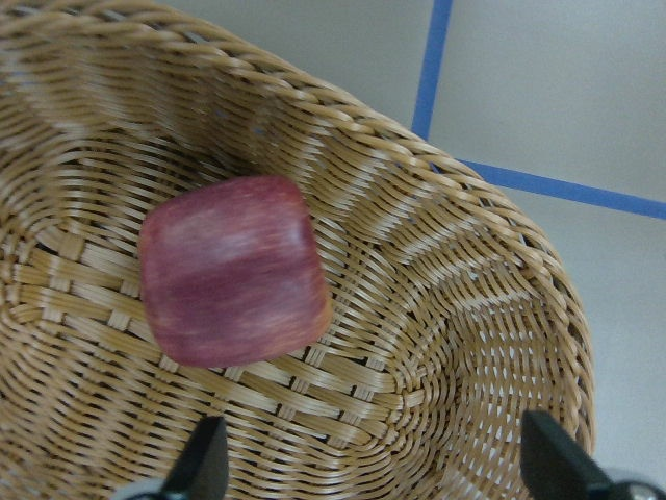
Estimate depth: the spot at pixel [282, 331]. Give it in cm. 19.0 cm
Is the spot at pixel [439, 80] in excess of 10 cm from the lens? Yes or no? yes
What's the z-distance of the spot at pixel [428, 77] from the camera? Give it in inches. 10.2 in
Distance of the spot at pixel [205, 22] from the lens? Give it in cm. 17.9 cm
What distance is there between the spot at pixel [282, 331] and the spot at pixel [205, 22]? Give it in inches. 4.7 in
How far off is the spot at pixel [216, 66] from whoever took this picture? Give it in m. 0.180 m
